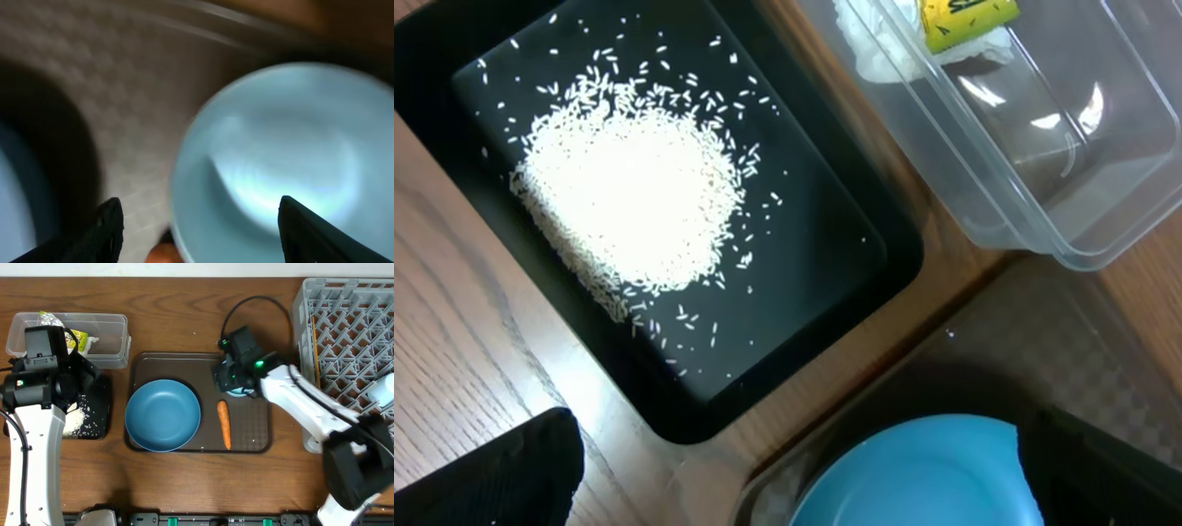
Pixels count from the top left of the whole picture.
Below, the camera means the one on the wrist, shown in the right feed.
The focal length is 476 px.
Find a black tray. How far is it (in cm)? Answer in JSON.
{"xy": [809, 314], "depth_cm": 30.5}
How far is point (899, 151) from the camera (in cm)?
31.7
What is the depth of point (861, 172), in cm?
30.6
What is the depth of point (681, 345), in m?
0.292
